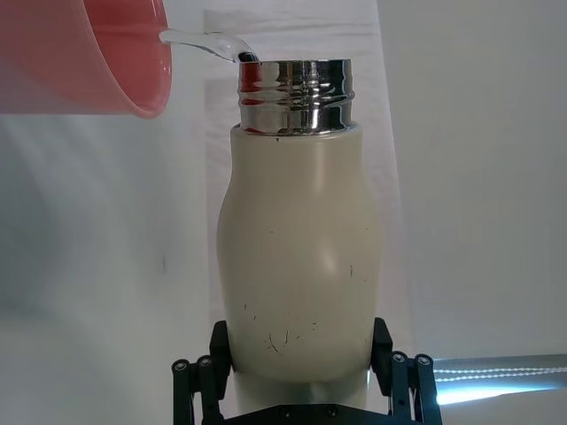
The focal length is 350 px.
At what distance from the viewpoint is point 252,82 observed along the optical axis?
0.355 feet

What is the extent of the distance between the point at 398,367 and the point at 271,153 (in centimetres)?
10.2

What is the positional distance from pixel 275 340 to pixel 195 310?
327 mm

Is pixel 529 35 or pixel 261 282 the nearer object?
pixel 261 282

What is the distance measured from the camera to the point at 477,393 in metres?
0.690

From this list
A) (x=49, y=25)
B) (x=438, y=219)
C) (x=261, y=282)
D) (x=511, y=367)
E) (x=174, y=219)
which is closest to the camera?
(x=49, y=25)

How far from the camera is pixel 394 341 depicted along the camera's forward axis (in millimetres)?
537

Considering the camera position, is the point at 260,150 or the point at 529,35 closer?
the point at 260,150

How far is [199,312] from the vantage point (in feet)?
1.481

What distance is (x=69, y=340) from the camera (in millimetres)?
195

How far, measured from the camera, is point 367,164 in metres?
0.586

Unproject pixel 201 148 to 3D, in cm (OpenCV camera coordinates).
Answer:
(-12.7, -10.3, 51.6)

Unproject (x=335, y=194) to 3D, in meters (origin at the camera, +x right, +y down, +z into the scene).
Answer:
(0.015, -0.008, 0.113)

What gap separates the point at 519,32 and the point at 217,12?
0.550 metres

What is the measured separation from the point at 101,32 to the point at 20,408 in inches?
6.71

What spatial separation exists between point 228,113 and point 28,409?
51.1 centimetres

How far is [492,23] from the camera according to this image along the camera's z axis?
0.630 meters

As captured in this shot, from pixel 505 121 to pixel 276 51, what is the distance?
1.406ft

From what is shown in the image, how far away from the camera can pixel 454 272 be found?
0.618 meters

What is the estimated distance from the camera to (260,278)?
0.120 m

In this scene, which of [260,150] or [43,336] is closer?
[260,150]

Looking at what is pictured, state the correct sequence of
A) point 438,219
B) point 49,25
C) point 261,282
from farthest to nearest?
point 438,219
point 261,282
point 49,25

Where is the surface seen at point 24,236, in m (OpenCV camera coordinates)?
(-0.128, 0.009, 0.168)
